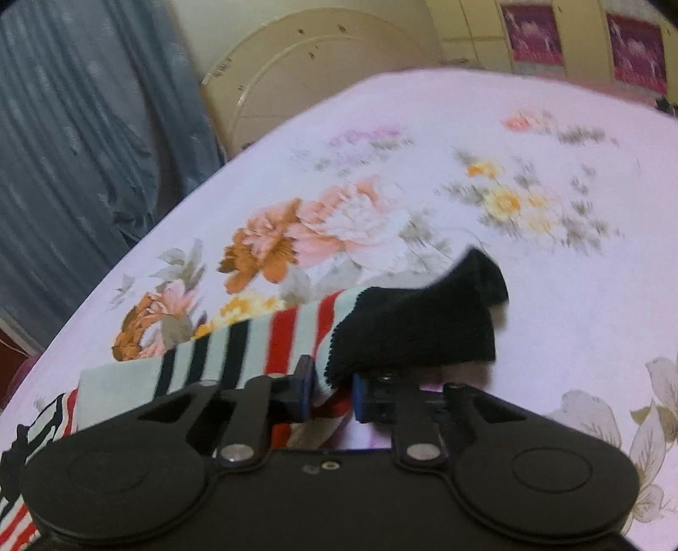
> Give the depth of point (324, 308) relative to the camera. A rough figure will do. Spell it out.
Nineteen centimetres.
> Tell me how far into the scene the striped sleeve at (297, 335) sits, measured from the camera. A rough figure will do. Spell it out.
Nineteen centimetres.
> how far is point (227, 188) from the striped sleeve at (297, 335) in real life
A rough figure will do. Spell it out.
Thirty-one centimetres.
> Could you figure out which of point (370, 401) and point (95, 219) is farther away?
Point (95, 219).
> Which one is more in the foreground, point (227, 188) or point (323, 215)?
Point (323, 215).
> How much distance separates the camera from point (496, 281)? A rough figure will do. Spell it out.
Thirteen centimetres.
